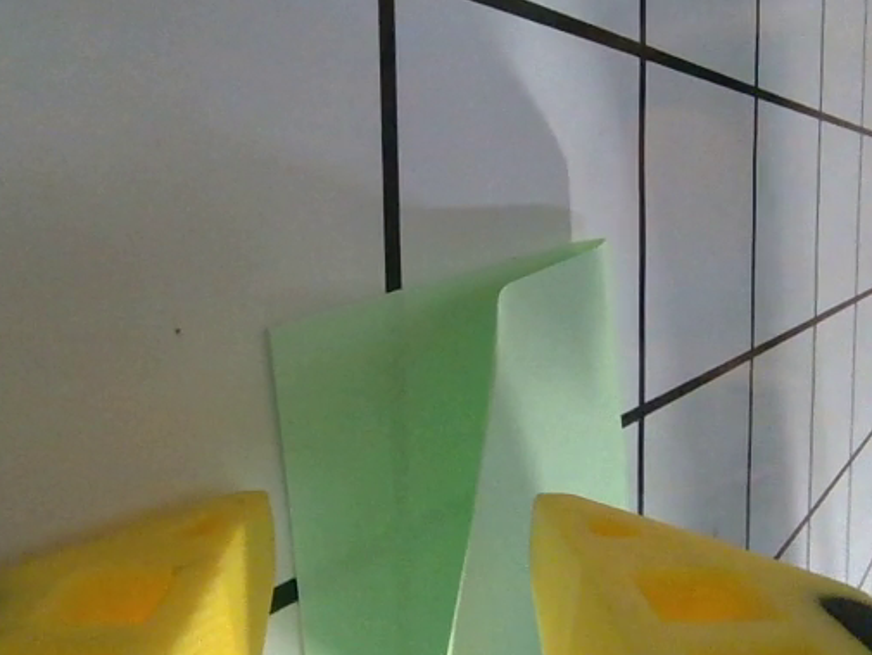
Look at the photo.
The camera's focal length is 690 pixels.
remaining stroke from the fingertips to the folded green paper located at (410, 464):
27 mm
